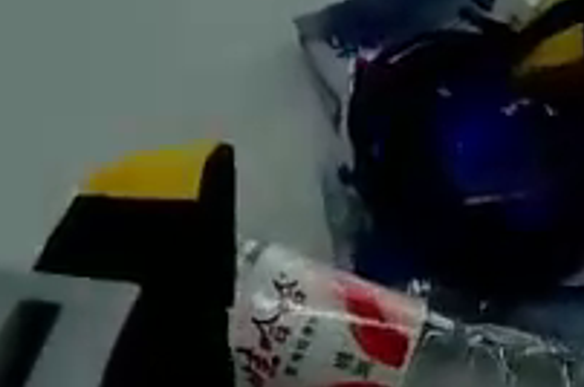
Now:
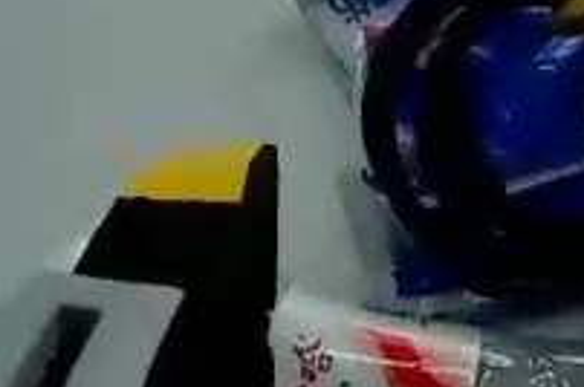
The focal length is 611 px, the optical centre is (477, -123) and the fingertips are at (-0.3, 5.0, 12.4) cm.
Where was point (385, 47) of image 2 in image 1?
[370, 79]
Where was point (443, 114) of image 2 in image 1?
[410, 140]
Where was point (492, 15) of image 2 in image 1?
[464, 61]
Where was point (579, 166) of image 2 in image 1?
[524, 192]
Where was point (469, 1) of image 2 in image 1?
[441, 55]
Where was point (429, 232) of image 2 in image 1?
[390, 229]
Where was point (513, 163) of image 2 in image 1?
[470, 182]
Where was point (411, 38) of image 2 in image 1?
[391, 75]
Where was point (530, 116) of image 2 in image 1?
[486, 149]
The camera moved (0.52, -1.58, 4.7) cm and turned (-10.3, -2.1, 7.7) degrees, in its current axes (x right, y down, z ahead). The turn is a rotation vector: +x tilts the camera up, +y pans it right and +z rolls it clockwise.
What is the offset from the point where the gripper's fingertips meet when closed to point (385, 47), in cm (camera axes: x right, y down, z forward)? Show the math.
Match in image 1: (370, 79)
Lens distortion: small
With the camera's turn undone = (370, 79) rotated by (10.3, 2.1, -7.7) degrees = (416, -27)
Parallax in y = -27 − 47 = -74 px
Pixels from centre = -27 − (-123) = 96 px
Depth = (focal length × move down − pixels from centre × move ahead) ÷ parallax = (611 × (-1.58) − 96 × 4.7) ÷ (-74) = (-965.38 − 451.2) ÷ (-74) = -1416.58 ÷ (-74) = 19.1 cm
Right of the camera ≈ -3.0 cm
Down from the camera ≈ 5.6 cm
From the fingertips = (right, down, depth) − fingertips = (-3.0, 5.6, 19.1) − (-0.3, 5.0, 12.4) = (-2.7, 0.6, 6.7) cm
If I closed now, would that point be between the fingertips? no
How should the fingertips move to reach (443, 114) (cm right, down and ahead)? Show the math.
Match in image 1: (410, 140)
Lens distortion: significant, but it mostly cancels in the depth
With the camera's turn undone = (410, 140) rotated by (10.3, 2.1, -7.7) degrees = (462, 22)
Parallax in y = 22 − 114 = -92 px
Pixels from centre = 22 − (-123) = 145 px
Depth = (focal length × move down − pixels from centre × move ahead) ÷ parallax = (611 × (-1.58) − 145 × 4.7) ÷ (-92) = (-965.38 − 681.5) ÷ (-92) = -1646.88 ÷ (-92) = 17.9 cm
Right of the camera ≈ -1.1 cm
Down from the camera ≈ 7.4 cm
From the fingertips = (right, down, depth) − fingertips = (-1.1, 7.4, 17.9) − (-0.3, 5.0, 12.4) = (-0.8, 2.4, 5.5) cm
If I closed now, would that point be between the fingertips? no
